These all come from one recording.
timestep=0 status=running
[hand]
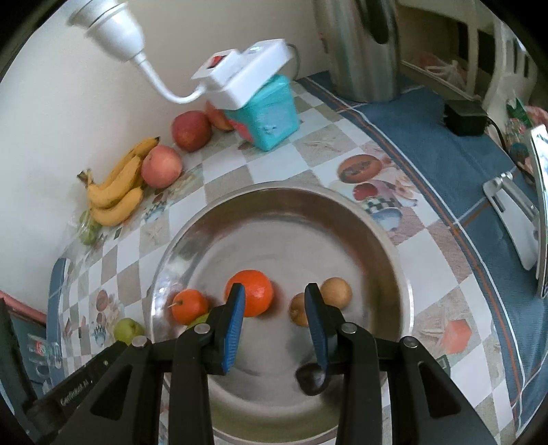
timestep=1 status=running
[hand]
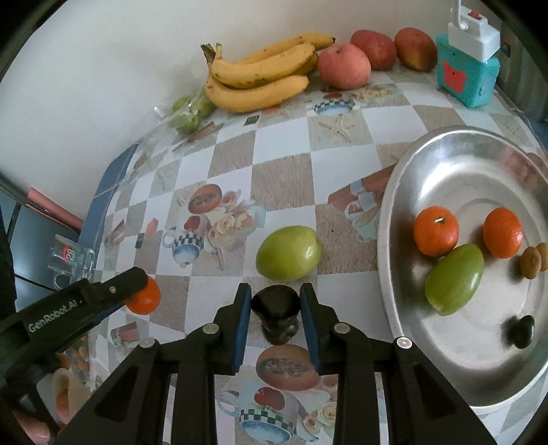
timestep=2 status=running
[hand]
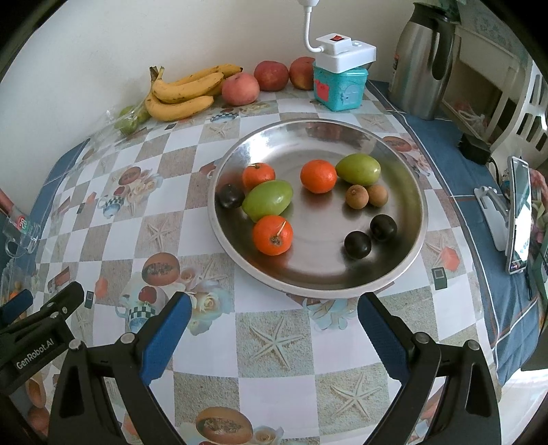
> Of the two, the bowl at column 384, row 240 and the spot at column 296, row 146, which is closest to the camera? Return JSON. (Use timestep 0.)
{"result": "bowl at column 384, row 240"}
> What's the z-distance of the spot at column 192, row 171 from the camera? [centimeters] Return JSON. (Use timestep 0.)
{"result_cm": 30.1}
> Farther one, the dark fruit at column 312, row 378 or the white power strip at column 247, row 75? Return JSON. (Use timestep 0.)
{"result": "white power strip"}
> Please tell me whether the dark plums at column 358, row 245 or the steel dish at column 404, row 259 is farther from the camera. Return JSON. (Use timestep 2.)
{"result": "dark plums"}
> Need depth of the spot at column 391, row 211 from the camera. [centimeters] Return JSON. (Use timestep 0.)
{"result_cm": 17.2}
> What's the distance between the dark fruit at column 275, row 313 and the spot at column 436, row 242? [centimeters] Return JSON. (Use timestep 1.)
{"result_cm": 11.1}
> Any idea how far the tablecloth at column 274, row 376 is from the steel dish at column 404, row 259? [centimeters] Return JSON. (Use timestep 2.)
{"result_cm": 14.8}
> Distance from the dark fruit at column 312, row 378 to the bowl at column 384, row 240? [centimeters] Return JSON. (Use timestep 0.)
{"result_cm": 11.0}
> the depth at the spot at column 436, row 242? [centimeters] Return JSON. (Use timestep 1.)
{"result_cm": 10.6}
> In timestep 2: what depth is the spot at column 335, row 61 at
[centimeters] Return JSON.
{"result_cm": 21.2}
